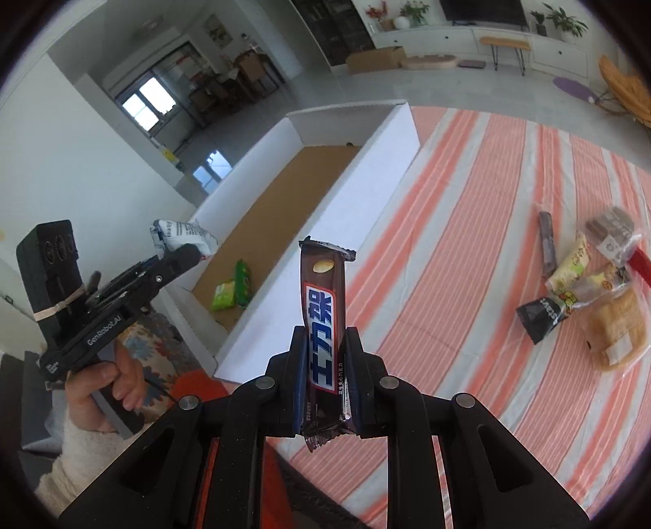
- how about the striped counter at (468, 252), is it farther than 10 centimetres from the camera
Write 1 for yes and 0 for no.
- 1
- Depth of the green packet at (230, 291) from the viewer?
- 41.5 centimetres
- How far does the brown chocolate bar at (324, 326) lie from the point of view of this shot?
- 10.6 centimetres
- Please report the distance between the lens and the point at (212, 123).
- 386.7 centimetres
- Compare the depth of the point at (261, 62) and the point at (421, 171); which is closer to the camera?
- the point at (421, 171)
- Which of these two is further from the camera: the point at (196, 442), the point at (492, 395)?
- the point at (492, 395)
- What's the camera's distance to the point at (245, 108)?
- 352.3 centimetres
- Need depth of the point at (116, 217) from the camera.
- 157.2 centimetres
